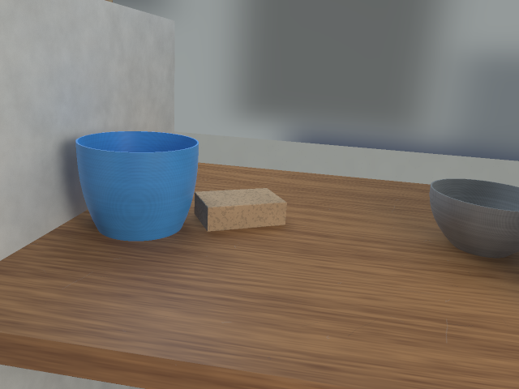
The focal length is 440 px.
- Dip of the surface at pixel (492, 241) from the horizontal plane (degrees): 60 degrees
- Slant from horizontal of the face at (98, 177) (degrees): 86 degrees
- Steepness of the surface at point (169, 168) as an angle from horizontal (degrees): 88 degrees
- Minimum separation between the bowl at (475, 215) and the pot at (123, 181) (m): 0.30m
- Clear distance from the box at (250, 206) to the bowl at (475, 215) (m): 0.19m
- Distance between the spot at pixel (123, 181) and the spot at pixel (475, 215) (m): 0.40m
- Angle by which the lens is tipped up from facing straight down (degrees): 73 degrees
